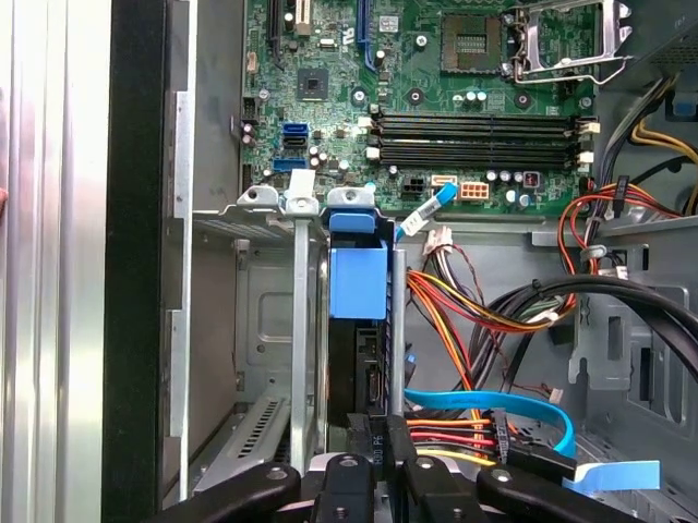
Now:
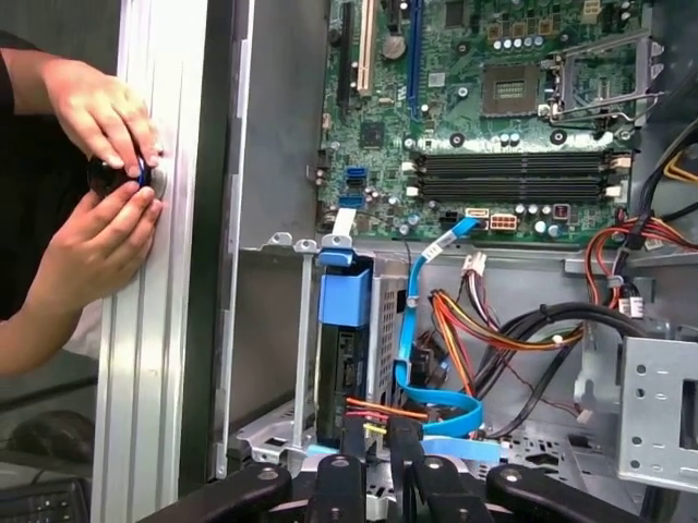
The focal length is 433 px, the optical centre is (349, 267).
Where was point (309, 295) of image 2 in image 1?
[306, 279]
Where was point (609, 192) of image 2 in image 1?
[582, 158]
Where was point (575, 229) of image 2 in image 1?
[542, 199]
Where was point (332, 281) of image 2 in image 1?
[346, 256]
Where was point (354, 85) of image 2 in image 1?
[291, 19]
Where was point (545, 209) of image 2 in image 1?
[517, 177]
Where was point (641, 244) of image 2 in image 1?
[622, 211]
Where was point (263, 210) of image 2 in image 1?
hidden
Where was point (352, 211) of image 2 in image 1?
[311, 173]
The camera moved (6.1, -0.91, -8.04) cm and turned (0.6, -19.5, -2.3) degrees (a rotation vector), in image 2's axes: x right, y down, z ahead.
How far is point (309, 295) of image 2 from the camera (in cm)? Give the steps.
In image 1: (306, 279)
Lens distortion: small
With the camera's turn undone = (306, 279) rotated by (-0.6, 19.5, 2.3) degrees = (455, 285)
Parallax in x = 455 - 309 = 146 px
Pixels from centre = 455 - 349 = 106 px
Depth = (focal length * move right - pixels from centre * move ahead) / parallax = (433 * 6.1 - 106 * (-8.04)) / 146 = (2641.3 - (-852.24)) / 146 = 3493.54 / 146 = 23.9 cm
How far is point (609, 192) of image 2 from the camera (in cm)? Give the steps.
In image 1: (582, 158)
Lens distortion: small
With the camera's turn undone = (582, 158) rotated by (-0.6, 19.5, 2.3) degrees = (831, 146)
Parallax in x = 831 - 609 = 222 px
Pixels from centre = 831 - 349 = 482 px
Depth = (focal length * move right - pixels from centre * move ahead) / parallax = (433 * 6.1 - 482 * (-8.04)) / 222 = (2641.3 - (-3875.28)) / 222 = 6516.58 / 222 = 29.4 cm
